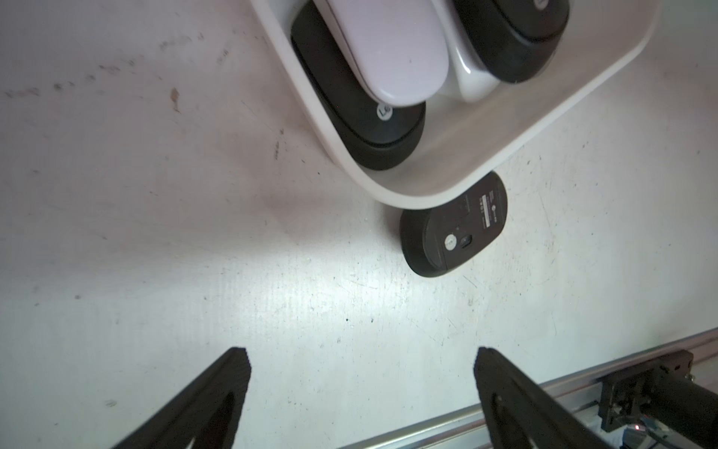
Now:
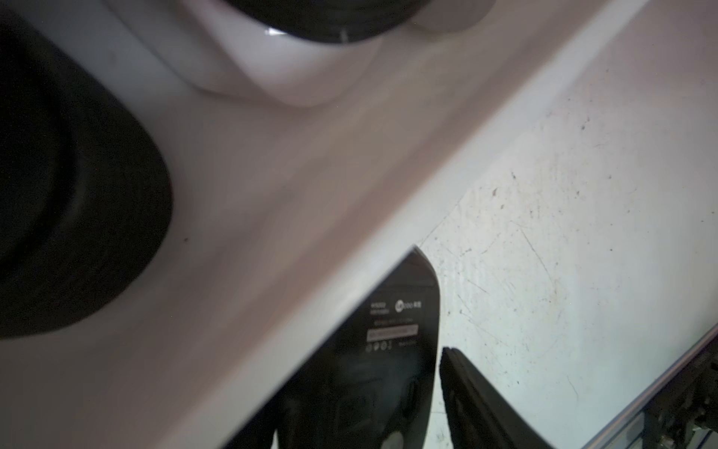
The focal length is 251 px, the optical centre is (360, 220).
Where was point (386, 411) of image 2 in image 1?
[472, 221]
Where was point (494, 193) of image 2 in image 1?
[528, 162]
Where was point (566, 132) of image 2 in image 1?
[573, 144]
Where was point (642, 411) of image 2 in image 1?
[600, 380]
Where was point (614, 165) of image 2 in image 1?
[600, 178]
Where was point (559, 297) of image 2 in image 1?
[554, 248]
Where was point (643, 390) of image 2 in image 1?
[603, 362]
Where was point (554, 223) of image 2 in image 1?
[558, 197]
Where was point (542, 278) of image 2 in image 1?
[545, 229]
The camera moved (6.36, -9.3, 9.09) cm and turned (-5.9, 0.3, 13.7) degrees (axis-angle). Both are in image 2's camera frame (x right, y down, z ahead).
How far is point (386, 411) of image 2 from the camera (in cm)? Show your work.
Same point in image 1: (472, 221)
Lens distortion: small, but non-square pixels can throw off triangulation
Depth by eye ≈ 8.1 cm
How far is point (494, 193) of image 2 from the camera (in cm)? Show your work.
Same point in image 1: (528, 162)
Lens distortion: small
Corrected for the turn = (528, 162) rotated by (5.9, -0.3, -13.7) degrees = (510, 95)
Shift in y = 95 - 193 = -98 px
Pixels from centre = 95 - 220 = -125 px
Depth = (focal length * move down - pixels from centre * move ahead) / shift = (251 * (-9.3) - (-125) * 9.09) / (-98) = (-2334.3 - (-1136.25)) / (-98) = -1198.05 / (-98) = 12.2 cm
